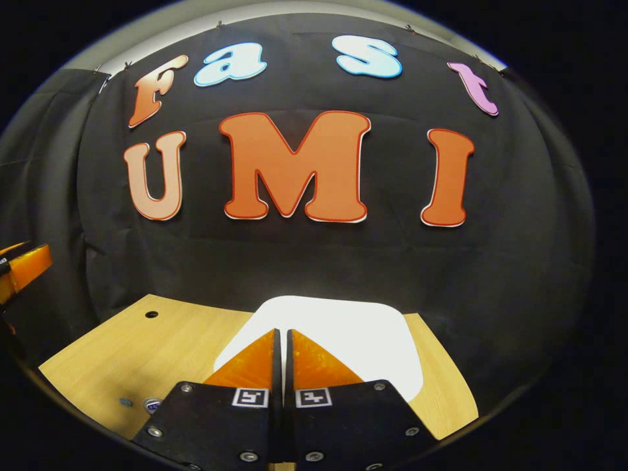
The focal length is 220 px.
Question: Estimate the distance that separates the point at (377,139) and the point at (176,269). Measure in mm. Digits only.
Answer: 752

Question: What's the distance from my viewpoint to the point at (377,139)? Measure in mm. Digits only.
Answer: 421

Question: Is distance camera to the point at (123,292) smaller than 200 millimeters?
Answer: no

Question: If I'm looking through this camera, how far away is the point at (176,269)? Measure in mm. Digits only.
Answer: 597

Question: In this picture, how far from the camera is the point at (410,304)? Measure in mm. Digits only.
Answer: 603

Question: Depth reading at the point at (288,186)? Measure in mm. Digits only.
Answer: 467

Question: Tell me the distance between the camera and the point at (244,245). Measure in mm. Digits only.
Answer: 539

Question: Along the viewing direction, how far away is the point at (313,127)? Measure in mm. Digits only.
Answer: 414

